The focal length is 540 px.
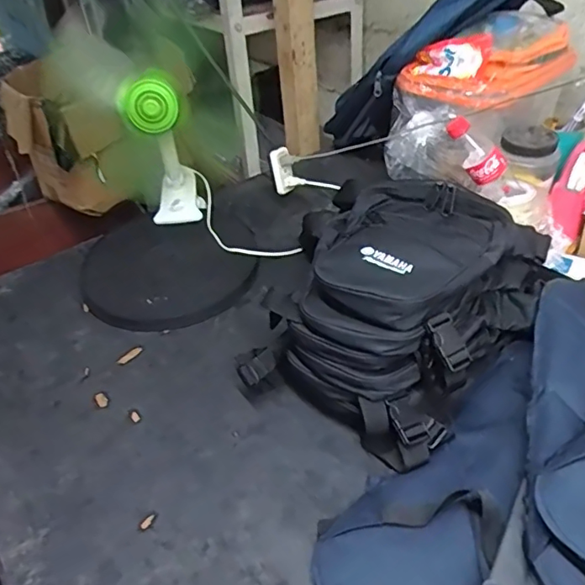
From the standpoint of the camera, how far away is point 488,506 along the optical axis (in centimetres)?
48.2

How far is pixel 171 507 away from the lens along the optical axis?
56.6 cm

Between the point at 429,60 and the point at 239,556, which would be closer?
the point at 239,556

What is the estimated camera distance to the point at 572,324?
2.052 ft

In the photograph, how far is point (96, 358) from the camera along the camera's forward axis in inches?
29.07

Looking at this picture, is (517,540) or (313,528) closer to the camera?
(517,540)

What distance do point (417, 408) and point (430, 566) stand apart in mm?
162

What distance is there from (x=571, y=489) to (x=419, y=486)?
142 millimetres

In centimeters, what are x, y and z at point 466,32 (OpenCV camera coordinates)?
(30.8, -46.2, 95.5)

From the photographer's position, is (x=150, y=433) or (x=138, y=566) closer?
(x=138, y=566)

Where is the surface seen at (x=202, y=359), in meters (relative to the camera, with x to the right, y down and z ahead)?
(-0.123, 0.092, 0.741)

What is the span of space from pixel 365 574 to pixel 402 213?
419mm

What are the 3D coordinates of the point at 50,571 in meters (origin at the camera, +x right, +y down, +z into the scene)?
(-0.231, 0.267, 0.513)

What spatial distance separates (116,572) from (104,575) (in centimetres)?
1.1

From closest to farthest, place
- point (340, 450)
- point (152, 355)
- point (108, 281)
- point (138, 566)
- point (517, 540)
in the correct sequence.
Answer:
point (517, 540) < point (138, 566) < point (340, 450) < point (152, 355) < point (108, 281)

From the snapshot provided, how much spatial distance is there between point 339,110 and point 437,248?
62.0cm

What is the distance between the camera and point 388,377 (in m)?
0.561

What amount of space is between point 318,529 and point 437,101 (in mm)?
696

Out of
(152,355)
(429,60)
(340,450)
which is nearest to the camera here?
(340,450)

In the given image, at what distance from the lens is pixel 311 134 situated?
137.6cm

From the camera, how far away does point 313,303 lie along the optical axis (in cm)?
58.5

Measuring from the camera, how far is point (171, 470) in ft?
1.971

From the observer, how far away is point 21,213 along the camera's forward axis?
1.466 metres
